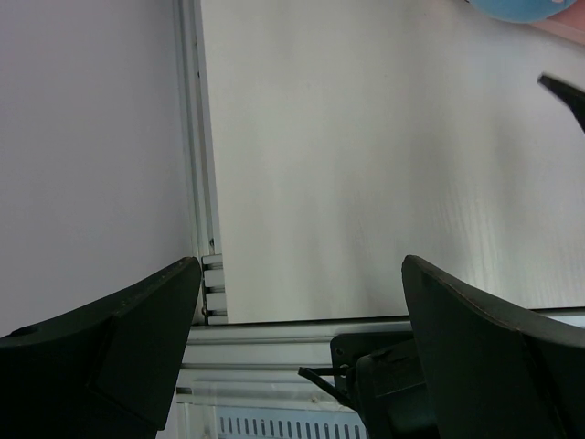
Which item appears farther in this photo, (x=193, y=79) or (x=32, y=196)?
(x=193, y=79)

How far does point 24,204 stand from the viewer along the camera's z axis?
1.027 feet

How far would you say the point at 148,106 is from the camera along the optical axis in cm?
46.5

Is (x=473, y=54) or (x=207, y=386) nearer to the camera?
(x=473, y=54)

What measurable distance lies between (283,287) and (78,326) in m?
0.33

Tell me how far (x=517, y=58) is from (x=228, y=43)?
325mm

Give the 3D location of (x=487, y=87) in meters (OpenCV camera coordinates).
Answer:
(0.182, -0.127, 0.338)

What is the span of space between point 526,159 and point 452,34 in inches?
5.65

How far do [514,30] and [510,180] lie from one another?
14.2 centimetres

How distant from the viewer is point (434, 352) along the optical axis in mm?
113

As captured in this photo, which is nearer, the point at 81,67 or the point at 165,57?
the point at 81,67

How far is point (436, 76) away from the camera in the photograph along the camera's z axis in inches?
14.01

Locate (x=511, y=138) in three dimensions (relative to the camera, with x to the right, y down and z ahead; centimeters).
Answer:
(19.9, -7.5, 32.8)

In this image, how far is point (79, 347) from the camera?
7.0 centimetres

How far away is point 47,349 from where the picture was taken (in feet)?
0.20

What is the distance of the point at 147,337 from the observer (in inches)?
3.93

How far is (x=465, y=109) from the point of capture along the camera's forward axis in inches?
13.55
